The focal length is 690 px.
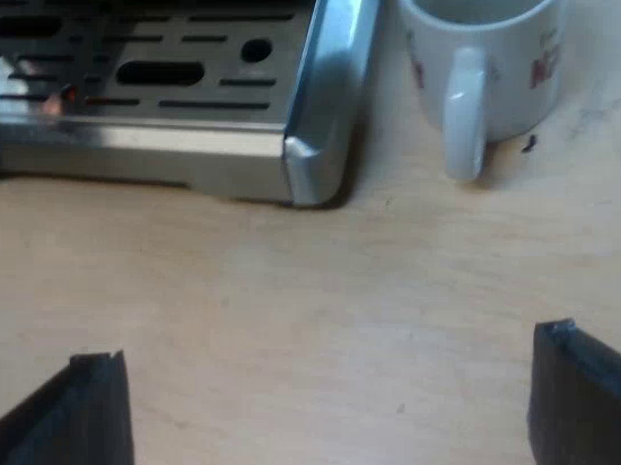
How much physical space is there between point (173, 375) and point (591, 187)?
24.8cm

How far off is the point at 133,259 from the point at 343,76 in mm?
166

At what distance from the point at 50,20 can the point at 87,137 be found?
0.344 ft

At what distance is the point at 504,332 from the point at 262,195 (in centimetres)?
15.1

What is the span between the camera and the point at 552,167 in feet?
1.265

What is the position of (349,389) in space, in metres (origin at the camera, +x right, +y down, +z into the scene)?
(0.020, 0.080, 0.351)

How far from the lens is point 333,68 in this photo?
0.385 meters

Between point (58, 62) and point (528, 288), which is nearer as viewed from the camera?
point (528, 288)

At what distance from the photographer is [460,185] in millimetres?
393

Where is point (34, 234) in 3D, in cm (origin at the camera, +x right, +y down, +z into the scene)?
(-17.5, 0.1, 44.3)

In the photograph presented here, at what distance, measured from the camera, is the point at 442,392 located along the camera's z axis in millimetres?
341

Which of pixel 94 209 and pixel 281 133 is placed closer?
pixel 281 133

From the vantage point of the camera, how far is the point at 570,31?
426 millimetres

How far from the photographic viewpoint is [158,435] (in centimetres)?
36.2

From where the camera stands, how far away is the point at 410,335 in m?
0.358

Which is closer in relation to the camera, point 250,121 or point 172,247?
point 250,121

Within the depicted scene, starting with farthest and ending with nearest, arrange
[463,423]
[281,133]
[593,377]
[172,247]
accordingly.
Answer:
[172,247] → [281,133] → [463,423] → [593,377]

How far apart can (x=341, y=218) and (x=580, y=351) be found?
0.305 meters

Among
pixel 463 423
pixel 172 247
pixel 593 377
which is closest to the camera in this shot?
pixel 593 377

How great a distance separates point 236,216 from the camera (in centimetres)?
41.6

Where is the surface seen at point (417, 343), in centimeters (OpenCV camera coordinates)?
(5.5, 5.7, 35.5)

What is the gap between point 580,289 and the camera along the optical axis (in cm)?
35.0

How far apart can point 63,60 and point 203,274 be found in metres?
0.161
